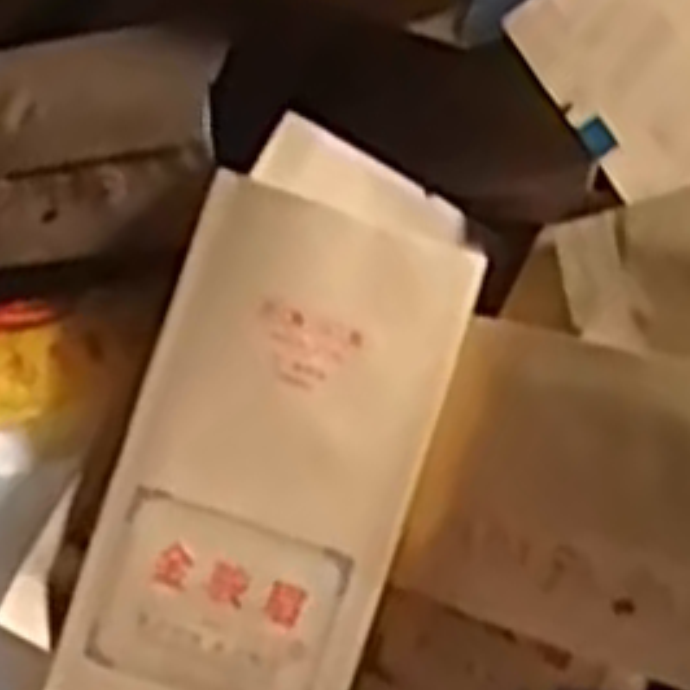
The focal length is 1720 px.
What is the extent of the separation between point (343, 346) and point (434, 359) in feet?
0.055

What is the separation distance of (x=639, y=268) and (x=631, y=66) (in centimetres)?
3.8

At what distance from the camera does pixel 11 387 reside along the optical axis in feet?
1.098

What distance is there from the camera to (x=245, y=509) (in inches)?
12.38

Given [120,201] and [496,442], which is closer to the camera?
[496,442]

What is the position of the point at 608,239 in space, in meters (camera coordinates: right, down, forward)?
(0.048, -0.019, 0.315)

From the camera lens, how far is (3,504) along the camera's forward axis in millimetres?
340

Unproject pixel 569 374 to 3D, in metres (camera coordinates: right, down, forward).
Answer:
(0.039, 0.005, 0.301)

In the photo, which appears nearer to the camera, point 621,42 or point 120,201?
point 621,42

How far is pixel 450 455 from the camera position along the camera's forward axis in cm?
31.8

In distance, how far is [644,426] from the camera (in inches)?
11.25

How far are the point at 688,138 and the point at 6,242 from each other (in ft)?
0.510

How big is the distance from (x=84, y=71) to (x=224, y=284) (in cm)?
8.6

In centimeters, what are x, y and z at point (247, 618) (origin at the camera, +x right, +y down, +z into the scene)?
(-1.7, 4.9, 31.6)

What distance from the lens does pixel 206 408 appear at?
314mm

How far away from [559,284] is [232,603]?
0.084 m

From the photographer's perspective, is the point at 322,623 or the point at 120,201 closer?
the point at 322,623

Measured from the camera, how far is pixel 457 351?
12.44 inches

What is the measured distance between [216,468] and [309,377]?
2.4cm

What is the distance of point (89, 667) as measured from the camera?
1.048 ft

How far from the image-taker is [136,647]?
31.6 cm
